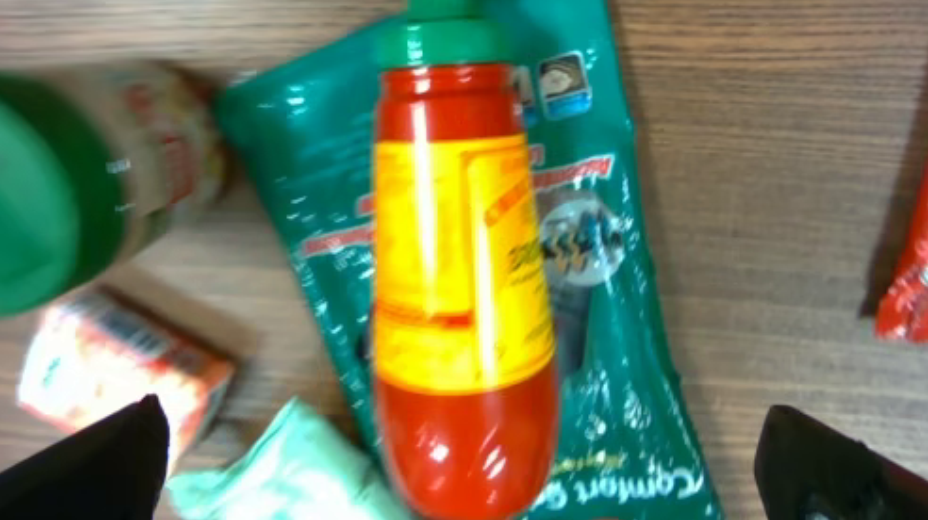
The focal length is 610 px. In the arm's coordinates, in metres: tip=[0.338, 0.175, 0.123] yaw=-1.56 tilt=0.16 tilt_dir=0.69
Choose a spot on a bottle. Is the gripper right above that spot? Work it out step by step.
Bottle: pixel (461, 336)
Going straight down, the gripper lands at: (492, 249)
Gap right in the picture ≈ -0.008 m
Gap up in the picture ≈ -0.025 m
Picture right, in the arm's axes = (cos(yaw), sin(yaw)) = (cos(-1.56), sin(-1.56)) = (0.011, -1.000)
Picture up, in the arm's axes = (-sin(yaw), cos(yaw)) = (1.000, 0.011)
Move = gap right * picture right + gap up * picture up = -0.008 * (0.011, -1.000) + (-0.025) * (1.000, 0.011) = (-0.025, 0.008) m
Goal = tip + move = (0.338, 0.175) + (-0.025, 0.008) = (0.313, 0.183) m
Length of the move = sqrt((-0.025)^2 + 0.008^2) = 0.026 m
Lined up (within 0.02 m)? 0.026 >= 0.02, so no
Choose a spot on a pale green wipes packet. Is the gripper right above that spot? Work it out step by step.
Pale green wipes packet: pixel (302, 496)
Going straight down, the gripper lands at: (492, 249)
Gap right in the picture ≈ -0.074 m
Gap up in the picture ≈ -0.119 m
Picture right, in the arm's axes = (cos(yaw), sin(yaw)) = (cos(-1.56), sin(-1.56)) = (0.011, -1.000)
Picture up, in the arm's axes = (-sin(yaw), cos(yaw)) = (1.000, 0.011)
Move = gap right * picture right + gap up * picture up = -0.074 * (0.011, -1.000) + (-0.119) * (1.000, 0.011) = (-0.120, 0.073) m
Goal = tip + move = (0.338, 0.175) + (-0.120, 0.073) = (0.218, 0.248) m
Length of the move = sqrt((-0.120)^2 + 0.073^2) = 0.140 m
Lined up (within 0.02 m)? 0.140 >= 0.02, so no
